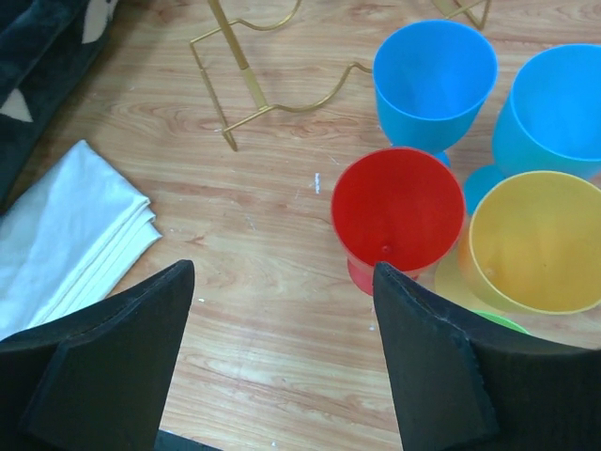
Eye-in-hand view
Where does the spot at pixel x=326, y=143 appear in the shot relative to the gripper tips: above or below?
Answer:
above
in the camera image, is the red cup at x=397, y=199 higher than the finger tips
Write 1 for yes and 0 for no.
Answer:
1
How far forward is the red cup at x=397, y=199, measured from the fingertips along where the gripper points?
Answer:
~11.9 centimeters
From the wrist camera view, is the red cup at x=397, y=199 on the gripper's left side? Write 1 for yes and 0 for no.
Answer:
0
